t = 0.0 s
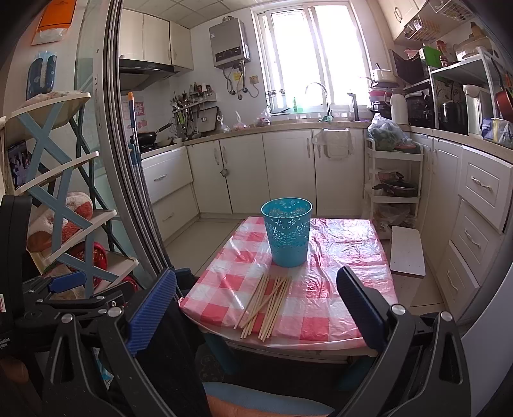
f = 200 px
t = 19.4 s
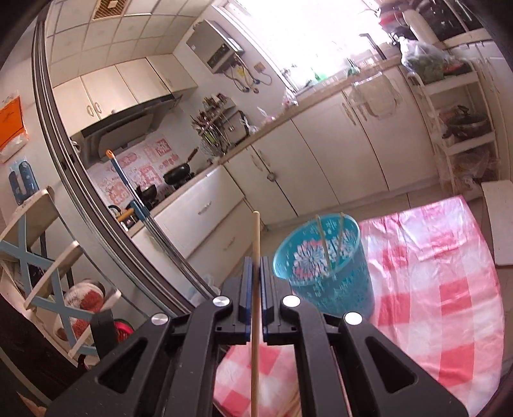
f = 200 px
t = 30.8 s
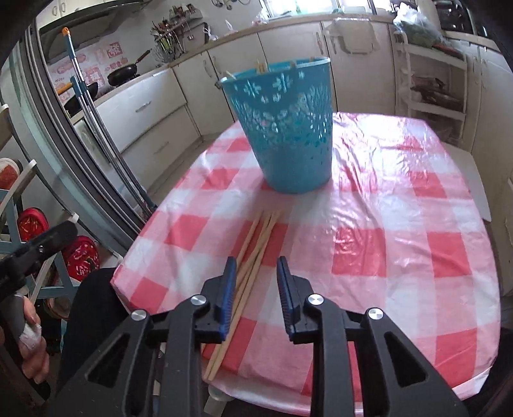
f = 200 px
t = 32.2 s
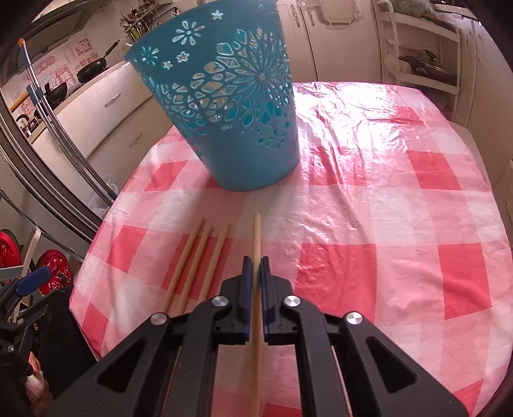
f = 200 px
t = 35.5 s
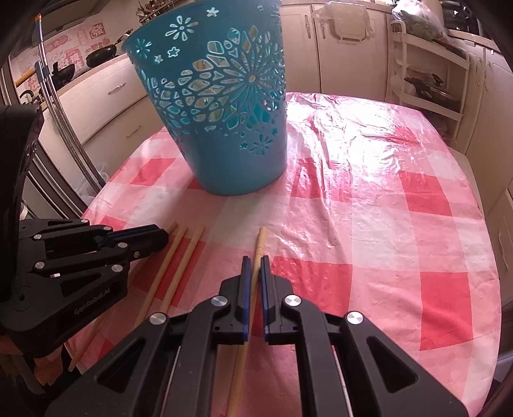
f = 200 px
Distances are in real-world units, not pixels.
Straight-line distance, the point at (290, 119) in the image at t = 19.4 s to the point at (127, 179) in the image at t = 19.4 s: 961mm.
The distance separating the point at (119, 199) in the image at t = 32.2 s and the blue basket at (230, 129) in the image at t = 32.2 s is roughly 241mm.
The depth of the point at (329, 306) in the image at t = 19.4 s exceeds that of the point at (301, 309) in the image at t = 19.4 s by 151mm.
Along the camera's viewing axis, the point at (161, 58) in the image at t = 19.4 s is 1474mm out.
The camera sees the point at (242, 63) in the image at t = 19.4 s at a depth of 1375mm.
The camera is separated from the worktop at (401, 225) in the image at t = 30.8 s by 174mm.
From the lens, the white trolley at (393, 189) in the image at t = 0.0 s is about 994mm away.
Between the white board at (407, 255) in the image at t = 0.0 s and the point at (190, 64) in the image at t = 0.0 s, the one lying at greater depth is the point at (190, 64) in the image at t = 0.0 s.
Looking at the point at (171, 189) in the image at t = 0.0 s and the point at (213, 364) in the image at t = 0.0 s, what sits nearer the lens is the point at (213, 364) in the image at t = 0.0 s.
